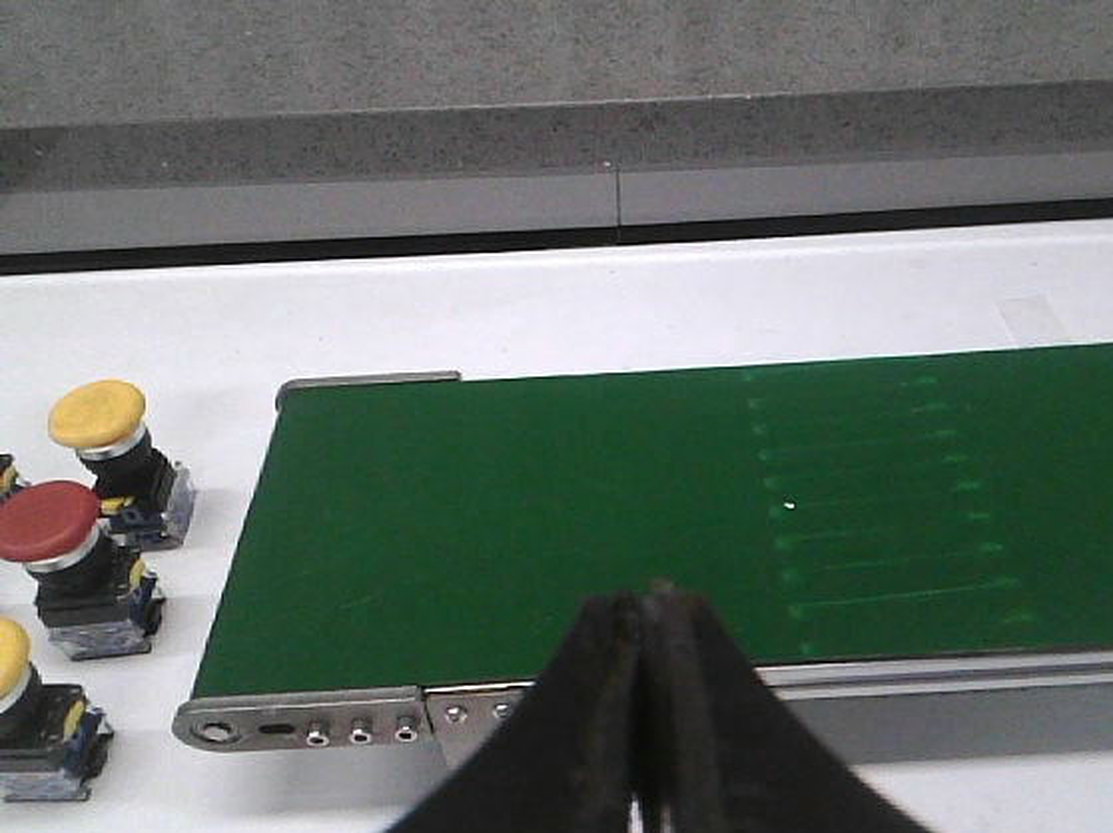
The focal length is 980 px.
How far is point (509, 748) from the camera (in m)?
0.080
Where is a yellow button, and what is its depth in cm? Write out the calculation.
Pixel: (94, 417)
Opposite edges: (50, 414), (142, 414)
Apparent size = 142 − 50 = 92 px
True size ≈ 3.6 cm
Depth = focal length × true size / apparent size = 980 × 3.6 / 92 = 38.3 cm
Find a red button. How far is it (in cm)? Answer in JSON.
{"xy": [46, 519], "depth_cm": 36.7}
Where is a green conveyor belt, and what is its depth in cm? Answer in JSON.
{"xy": [1040, 499], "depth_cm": 36.7}
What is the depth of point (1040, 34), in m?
0.587
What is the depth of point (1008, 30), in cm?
59.1
